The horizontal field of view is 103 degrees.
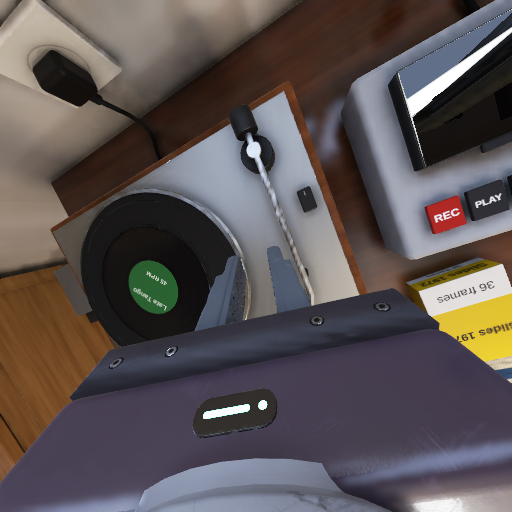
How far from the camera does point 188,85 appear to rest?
300mm

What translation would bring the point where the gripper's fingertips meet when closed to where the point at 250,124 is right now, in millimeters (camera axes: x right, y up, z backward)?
(-5, 133, -8)

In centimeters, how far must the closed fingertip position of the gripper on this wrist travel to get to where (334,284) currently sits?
11.8

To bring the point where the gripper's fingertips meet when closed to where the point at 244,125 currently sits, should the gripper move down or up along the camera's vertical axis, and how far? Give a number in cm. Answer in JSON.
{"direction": "up", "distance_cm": 13.1}

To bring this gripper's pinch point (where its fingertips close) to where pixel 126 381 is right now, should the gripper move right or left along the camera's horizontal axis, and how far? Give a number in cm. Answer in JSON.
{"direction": "left", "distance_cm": 4.0}

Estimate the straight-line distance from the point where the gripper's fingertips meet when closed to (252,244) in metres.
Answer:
0.077

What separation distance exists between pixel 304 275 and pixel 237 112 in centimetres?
17.5

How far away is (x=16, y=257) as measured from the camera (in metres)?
0.715

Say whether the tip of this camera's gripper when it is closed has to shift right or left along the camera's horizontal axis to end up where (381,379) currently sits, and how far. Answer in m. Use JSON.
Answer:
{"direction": "right", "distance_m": 0.027}

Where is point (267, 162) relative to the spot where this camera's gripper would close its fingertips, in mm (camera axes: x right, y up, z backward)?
(12, 106, -31)

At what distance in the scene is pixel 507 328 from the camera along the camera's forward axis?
0.812ft

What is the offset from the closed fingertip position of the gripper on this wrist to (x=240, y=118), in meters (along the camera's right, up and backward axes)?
(-0.015, 0.137, -0.007)

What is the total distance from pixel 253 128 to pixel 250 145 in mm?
15

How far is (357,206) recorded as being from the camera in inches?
11.26

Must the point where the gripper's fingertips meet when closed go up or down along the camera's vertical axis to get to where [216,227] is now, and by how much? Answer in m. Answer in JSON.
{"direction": "up", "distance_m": 0.041}

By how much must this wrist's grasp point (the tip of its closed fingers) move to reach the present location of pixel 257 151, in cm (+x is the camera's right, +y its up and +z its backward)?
(0.1, 11.2, -1.8)

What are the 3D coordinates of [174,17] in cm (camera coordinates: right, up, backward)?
(-8.7, 25.5, -21.7)

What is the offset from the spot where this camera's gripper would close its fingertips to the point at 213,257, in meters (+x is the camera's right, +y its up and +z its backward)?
(-0.054, 0.005, -0.072)

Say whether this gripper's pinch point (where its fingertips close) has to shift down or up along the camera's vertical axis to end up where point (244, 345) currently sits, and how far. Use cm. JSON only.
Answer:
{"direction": "down", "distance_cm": 2.2}
